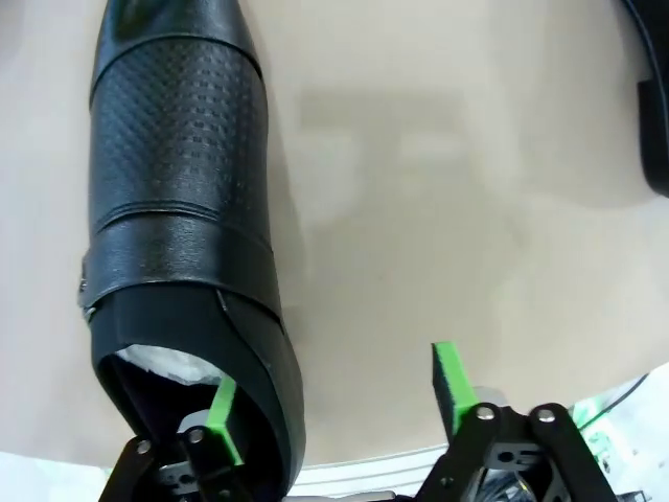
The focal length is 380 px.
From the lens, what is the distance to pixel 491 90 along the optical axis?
0.171 metres

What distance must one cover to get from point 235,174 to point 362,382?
0.147 metres

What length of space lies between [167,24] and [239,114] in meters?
0.052

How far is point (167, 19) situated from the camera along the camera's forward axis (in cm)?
12.2

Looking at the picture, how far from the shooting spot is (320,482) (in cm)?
42.1

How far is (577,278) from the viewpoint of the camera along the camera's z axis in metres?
0.203

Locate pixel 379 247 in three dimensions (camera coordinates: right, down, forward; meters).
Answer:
(0.022, -0.005, 0.194)

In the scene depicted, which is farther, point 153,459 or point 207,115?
point 207,115

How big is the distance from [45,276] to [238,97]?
0.179m

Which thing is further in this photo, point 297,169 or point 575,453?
point 297,169

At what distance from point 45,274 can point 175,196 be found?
0.529 ft

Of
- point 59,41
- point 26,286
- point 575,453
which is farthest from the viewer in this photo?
point 26,286

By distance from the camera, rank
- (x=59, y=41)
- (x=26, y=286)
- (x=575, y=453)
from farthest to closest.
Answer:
(x=26, y=286) → (x=59, y=41) → (x=575, y=453)

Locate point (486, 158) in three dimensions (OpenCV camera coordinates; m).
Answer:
(0.078, -0.051, 0.182)

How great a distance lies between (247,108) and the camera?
0.135 meters

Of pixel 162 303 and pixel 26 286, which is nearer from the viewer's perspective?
pixel 162 303

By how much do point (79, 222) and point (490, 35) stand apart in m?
0.249

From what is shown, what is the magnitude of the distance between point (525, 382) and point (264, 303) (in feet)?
0.636

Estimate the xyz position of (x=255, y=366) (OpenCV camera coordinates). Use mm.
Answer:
(-24, 33, 108)

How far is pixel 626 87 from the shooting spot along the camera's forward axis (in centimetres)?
16.7

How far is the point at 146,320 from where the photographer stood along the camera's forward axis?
0.316 ft

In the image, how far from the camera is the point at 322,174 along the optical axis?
18.3 centimetres

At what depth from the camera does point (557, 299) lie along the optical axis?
20.7cm
